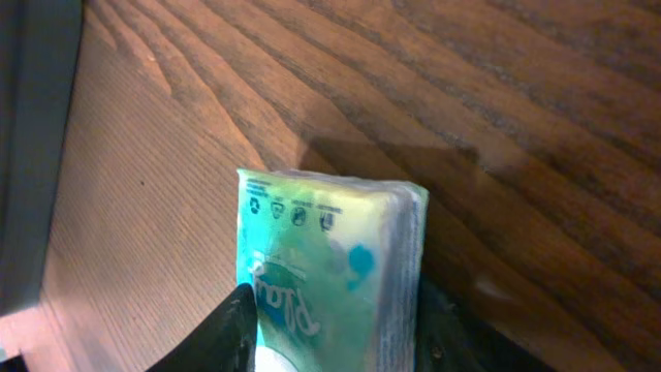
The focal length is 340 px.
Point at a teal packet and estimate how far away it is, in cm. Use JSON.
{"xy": [332, 227], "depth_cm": 7.6}
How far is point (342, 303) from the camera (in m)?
0.075
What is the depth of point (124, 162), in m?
0.194
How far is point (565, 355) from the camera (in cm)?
7.9
